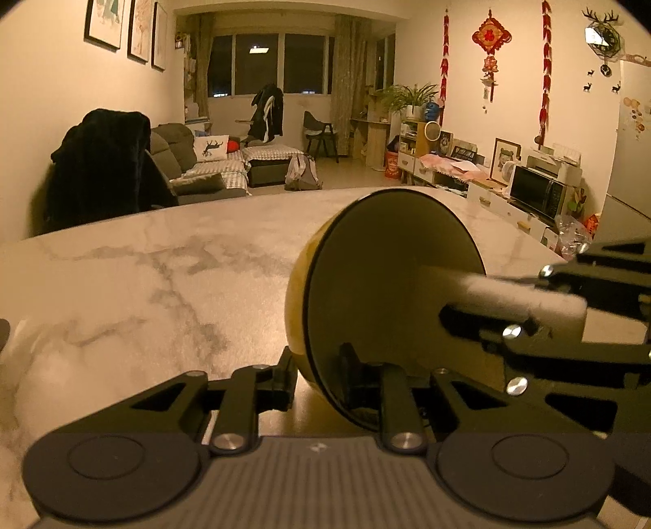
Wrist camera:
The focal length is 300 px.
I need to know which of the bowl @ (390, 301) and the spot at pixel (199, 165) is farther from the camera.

spot at pixel (199, 165)

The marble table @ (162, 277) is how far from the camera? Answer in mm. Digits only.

291

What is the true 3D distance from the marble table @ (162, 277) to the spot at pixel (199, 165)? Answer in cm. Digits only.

250.7

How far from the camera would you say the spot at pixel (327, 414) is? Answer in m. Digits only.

0.173

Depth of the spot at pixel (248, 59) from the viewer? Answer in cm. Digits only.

341.6

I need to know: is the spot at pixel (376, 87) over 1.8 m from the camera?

yes

